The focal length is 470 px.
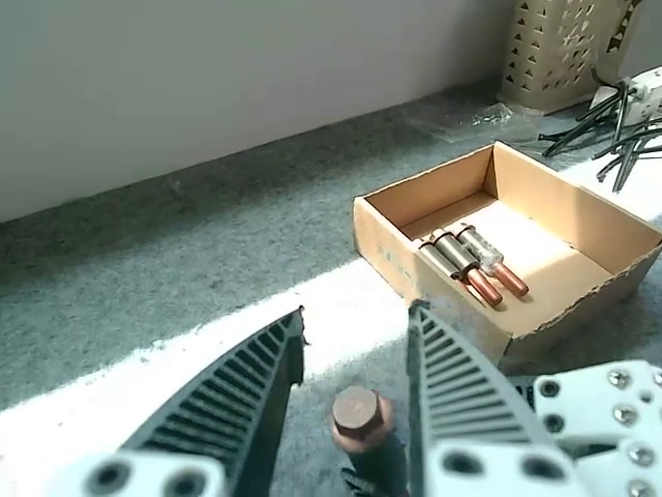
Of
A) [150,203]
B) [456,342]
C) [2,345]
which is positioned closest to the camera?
[456,342]

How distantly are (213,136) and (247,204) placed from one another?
97mm

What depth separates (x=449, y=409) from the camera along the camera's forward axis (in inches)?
3.49

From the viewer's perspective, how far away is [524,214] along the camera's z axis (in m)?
0.398

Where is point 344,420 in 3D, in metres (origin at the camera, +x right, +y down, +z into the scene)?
(0.004, 0.049, 0.133)

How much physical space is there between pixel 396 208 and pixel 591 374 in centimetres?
26.2

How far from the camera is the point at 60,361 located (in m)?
0.304

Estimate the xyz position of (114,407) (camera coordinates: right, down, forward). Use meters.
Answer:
(-0.129, 0.094, 0.279)

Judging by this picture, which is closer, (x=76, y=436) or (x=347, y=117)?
(x=76, y=436)

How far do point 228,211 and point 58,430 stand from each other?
0.700 ft

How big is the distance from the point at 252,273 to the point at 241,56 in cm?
21.7

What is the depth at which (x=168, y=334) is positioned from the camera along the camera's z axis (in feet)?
1.042

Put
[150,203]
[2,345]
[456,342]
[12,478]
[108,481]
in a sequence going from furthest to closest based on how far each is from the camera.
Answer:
[150,203] → [2,345] → [12,478] → [456,342] → [108,481]

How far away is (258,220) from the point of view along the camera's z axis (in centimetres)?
40.9

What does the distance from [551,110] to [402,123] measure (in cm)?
17.1

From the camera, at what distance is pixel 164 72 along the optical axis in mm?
416

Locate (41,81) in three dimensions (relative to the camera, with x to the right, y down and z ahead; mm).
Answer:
(-230, -133, 372)

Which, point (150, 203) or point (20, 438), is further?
point (150, 203)

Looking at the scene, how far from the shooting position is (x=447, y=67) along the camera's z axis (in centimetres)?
57.8

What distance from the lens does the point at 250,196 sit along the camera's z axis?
17.21 inches

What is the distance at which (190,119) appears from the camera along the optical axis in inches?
17.80

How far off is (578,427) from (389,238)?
0.690 feet

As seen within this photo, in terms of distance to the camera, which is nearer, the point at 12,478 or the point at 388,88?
the point at 12,478
